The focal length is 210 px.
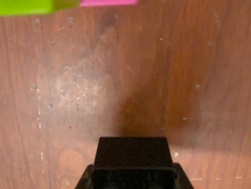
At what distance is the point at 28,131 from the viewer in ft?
0.41

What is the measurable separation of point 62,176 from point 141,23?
98 millimetres

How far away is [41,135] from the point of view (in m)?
0.13

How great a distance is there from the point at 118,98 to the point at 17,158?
0.237 ft

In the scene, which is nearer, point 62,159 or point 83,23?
point 83,23

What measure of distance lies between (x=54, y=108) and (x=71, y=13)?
0.05 meters

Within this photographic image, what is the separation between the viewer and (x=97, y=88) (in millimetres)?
111

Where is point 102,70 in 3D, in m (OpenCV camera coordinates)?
(-0.012, -0.012, 0.107)

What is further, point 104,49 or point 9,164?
point 9,164

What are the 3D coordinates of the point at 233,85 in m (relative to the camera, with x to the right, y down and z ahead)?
(0.055, -0.005, 0.104)

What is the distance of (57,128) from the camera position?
0.405ft

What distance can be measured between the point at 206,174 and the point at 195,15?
3.36 inches

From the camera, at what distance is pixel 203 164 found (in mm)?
125

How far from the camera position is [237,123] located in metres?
0.11

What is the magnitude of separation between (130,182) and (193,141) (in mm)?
48

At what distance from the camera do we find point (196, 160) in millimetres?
124

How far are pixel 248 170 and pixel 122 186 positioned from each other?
0.08 metres

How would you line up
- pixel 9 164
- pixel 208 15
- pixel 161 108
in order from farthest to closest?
pixel 9 164 > pixel 161 108 > pixel 208 15

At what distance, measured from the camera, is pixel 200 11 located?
0.09 metres

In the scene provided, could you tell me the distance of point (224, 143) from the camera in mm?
118

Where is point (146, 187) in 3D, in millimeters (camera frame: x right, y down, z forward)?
(8, 32, 85)

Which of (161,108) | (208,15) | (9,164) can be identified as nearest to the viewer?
(208,15)

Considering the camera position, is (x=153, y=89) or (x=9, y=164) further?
(x=9, y=164)
